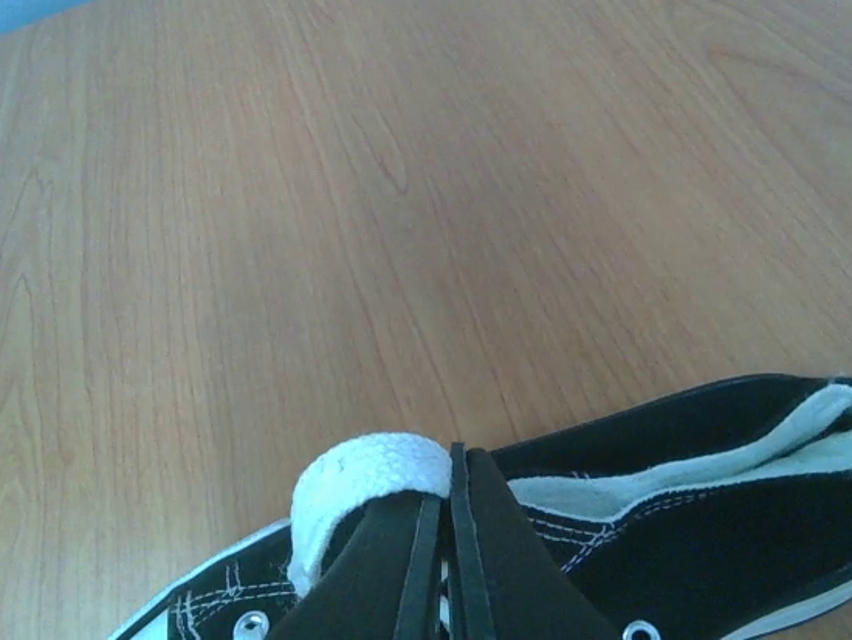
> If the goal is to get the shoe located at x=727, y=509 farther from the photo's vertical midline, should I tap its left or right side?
left
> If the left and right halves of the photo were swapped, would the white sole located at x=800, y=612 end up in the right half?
no
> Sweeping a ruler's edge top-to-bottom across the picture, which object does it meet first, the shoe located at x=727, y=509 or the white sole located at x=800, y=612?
the shoe
